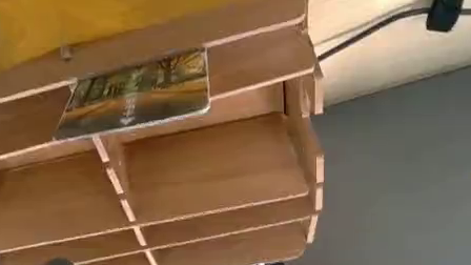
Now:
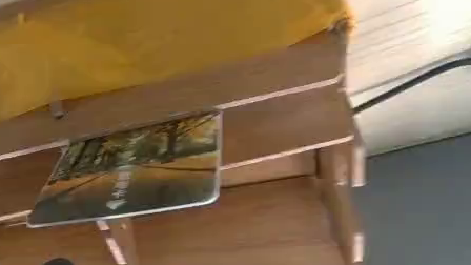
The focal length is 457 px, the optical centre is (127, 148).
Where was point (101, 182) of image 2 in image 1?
[112, 106]
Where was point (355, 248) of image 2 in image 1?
[318, 170]
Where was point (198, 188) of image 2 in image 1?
[194, 104]
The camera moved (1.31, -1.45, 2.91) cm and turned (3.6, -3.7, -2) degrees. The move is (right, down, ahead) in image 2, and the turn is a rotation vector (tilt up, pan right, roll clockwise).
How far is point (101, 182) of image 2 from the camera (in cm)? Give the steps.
Same point in image 1: (112, 106)
Lens distortion: small
With the camera's turn undone = (112, 106) rotated by (-3.6, 3.7, 2) degrees = (142, 135)
Parallax in y = 135 − 182 = -47 px
Pixels from centre = 135 − 148 = -13 px
Depth = (focal length × move down − pixels from centre × move ahead) ÷ parallax = (457 × (-1.45) − (-13) × 2.91) ÷ (-47) = (-662.65 − (-37.83)) ÷ (-47) = -624.82 ÷ (-47) = 13.3 cm
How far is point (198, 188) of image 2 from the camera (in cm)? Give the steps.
Same point in image 1: (194, 104)
Lens distortion: small
With the camera's turn undone = (194, 104) rotated by (-3.6, 3.7, 2) degrees = (225, 135)
Parallax in y = 135 − 188 = -53 px
Pixels from centre = 135 − 148 = -13 px
Depth = (focal length × move down − pixels from centre × move ahead) ÷ parallax = (457 × (-1.45) − (-13) × 2.91) ÷ (-53) = (-662.65 − (-37.83)) ÷ (-53) = -624.82 ÷ (-53) = 11.8 cm
